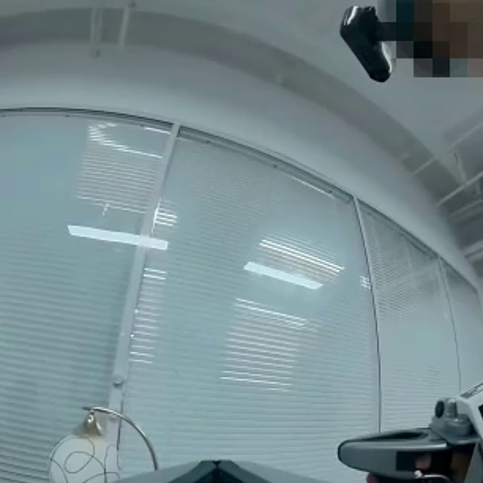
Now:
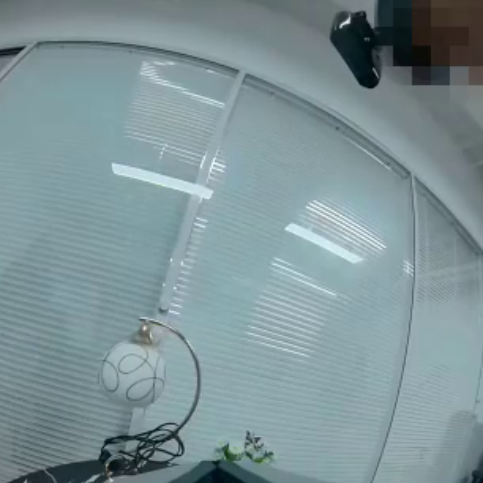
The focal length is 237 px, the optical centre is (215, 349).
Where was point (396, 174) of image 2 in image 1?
[339, 200]
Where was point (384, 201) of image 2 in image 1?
[331, 229]
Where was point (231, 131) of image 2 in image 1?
[169, 187]
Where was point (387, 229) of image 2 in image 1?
[340, 251]
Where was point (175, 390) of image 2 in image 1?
[144, 465]
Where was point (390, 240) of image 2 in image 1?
[344, 261]
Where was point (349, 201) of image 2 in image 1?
[296, 237]
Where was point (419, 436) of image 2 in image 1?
hidden
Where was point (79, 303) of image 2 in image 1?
[32, 386]
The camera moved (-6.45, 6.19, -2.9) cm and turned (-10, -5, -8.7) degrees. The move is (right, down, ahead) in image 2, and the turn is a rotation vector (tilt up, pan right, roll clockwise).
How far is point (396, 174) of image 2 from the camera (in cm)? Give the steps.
Match in image 1: (339, 200)
Lens distortion: too large to triangulate
Depth by eye ≈ 94.4 cm
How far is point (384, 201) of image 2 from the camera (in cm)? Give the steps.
Match in image 1: (331, 229)
Lens distortion: too large to triangulate
Depth by eye ≈ 91.2 cm
